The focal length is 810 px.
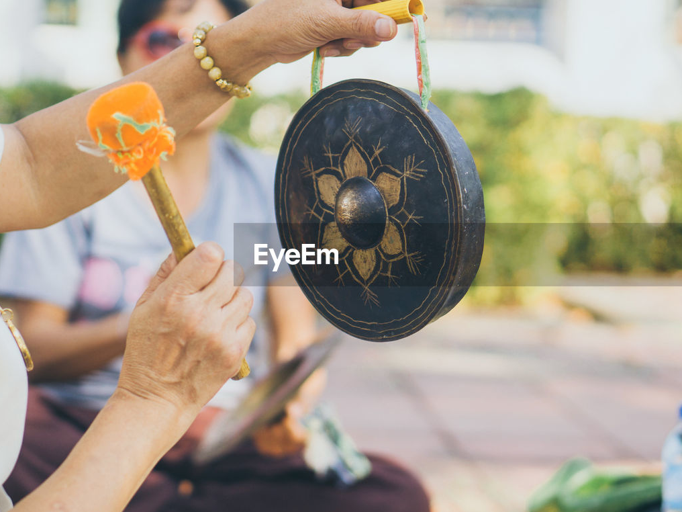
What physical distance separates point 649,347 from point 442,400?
227 centimetres

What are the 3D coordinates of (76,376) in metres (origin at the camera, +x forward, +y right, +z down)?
(2.23, -0.72, 0.33)

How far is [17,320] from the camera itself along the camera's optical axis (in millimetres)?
2672

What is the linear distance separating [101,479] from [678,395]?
14.2 feet

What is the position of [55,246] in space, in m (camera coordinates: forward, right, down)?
(2.33, -0.82, -0.03)

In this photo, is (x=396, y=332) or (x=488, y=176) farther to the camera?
(x=488, y=176)

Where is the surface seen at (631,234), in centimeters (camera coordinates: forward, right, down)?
(874, 317, -24)

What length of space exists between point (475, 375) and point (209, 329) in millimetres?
4193

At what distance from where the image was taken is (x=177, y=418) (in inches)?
44.8

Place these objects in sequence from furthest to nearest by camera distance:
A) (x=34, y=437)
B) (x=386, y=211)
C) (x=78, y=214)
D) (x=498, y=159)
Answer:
(x=498, y=159) > (x=78, y=214) > (x=34, y=437) > (x=386, y=211)

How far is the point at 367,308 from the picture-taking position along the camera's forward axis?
4.29 ft

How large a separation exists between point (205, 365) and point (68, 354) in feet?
3.88

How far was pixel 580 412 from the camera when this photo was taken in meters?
4.29

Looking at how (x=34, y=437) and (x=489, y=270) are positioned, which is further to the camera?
(x=489, y=270)

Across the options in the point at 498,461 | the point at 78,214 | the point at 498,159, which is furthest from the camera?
the point at 498,159

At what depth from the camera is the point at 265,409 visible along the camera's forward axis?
79.6 inches

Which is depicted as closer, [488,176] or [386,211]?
[386,211]

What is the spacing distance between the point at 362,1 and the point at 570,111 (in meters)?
7.67

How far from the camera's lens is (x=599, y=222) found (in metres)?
8.65

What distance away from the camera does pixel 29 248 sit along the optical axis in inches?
91.6

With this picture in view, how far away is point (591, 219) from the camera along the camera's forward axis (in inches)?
339

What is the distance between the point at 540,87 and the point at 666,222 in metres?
3.12

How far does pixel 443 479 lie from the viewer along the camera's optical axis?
10.9ft
